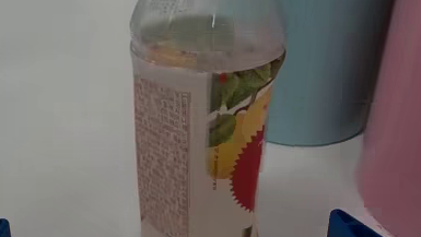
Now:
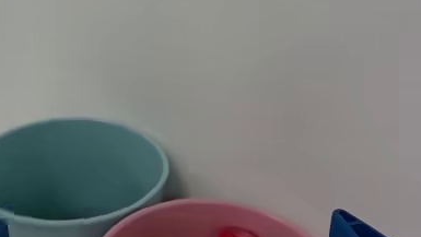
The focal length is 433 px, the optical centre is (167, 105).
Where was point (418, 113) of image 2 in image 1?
out of view
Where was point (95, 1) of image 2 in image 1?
out of view
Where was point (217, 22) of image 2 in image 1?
out of view
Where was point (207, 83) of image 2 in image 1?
out of view
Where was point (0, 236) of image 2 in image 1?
on the gripper
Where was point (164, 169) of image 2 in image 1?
out of view
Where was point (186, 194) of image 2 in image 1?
out of view
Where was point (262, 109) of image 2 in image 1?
out of view
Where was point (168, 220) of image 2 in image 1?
out of view
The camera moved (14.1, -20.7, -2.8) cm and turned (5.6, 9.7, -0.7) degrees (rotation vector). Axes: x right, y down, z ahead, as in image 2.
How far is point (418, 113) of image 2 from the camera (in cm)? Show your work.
Same point in image 1: out of view, so can't triangulate
Estimated depth ≈ 24.2 cm
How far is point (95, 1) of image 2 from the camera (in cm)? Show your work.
Same point in image 1: out of view, so can't triangulate
Estimated depth ≈ 43.0 cm
